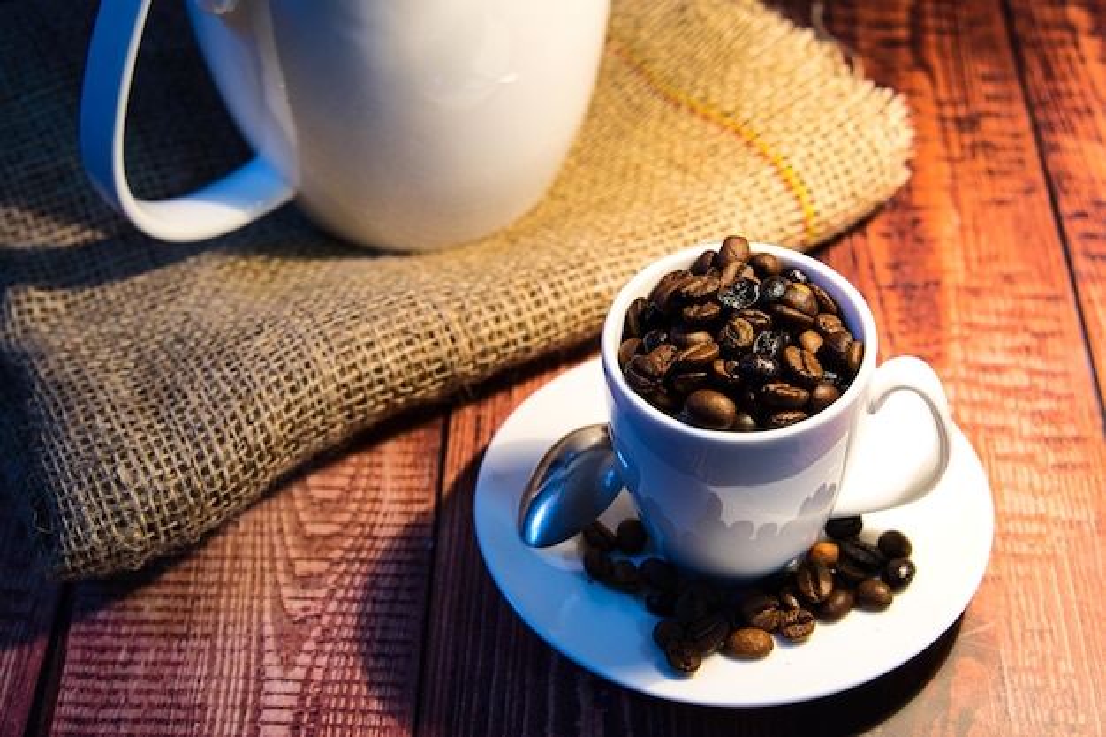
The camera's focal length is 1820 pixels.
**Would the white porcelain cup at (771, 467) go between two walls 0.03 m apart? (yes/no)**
No

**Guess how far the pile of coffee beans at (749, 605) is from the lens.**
~0.411 m

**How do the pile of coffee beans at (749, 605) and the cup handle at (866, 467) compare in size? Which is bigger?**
The pile of coffee beans

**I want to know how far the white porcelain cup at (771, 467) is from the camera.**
~0.383 m

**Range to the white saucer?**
~0.416 m

